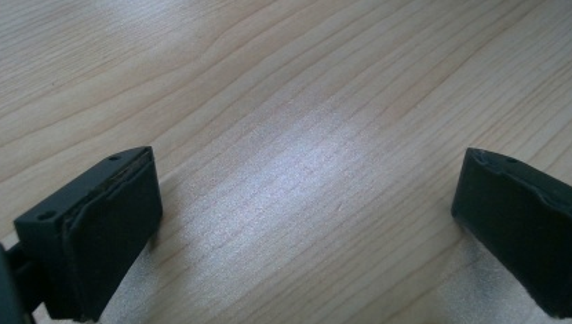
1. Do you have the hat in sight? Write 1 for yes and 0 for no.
0
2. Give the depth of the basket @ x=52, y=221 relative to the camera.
Basket not visible
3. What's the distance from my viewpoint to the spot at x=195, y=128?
Approximately 10.8 centimeters
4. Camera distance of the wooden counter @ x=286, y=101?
Approximately 11.3 centimeters
